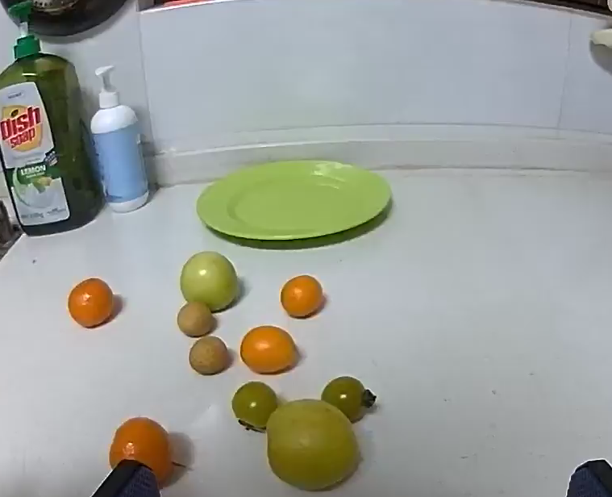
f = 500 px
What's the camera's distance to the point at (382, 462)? around 26.8 centimetres
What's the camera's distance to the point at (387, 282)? around 43.5 centimetres
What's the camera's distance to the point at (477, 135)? around 67.2 centimetres
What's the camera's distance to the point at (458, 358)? around 34.3 centimetres
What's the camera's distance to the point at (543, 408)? around 29.2 centimetres
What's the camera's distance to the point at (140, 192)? around 61.6 centimetres
